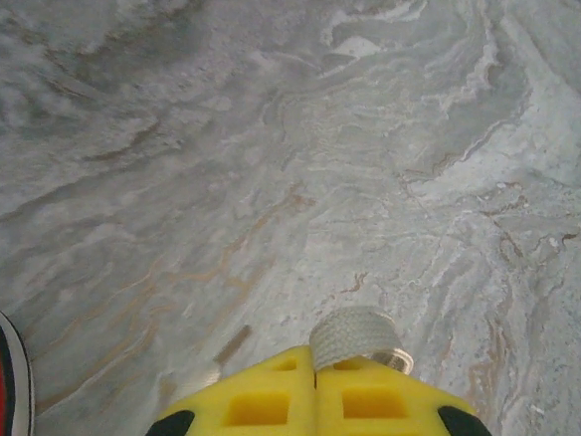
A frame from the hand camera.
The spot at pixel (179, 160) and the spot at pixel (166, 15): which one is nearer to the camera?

The spot at pixel (179, 160) sits closer.

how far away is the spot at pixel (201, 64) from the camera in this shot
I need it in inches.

8.8 inches.

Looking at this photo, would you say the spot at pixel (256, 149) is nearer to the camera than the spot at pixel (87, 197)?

No

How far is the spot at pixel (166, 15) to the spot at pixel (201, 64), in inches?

1.8 inches or so.

